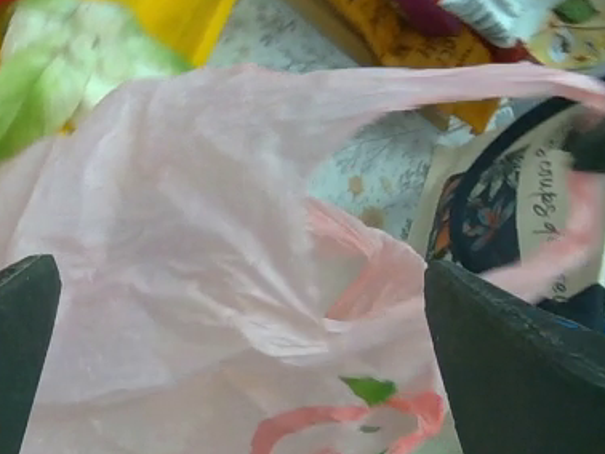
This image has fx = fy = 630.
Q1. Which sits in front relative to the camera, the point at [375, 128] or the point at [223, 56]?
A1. the point at [223, 56]

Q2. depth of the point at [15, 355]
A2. 121 millimetres

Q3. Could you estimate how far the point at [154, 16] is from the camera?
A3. 526 millimetres

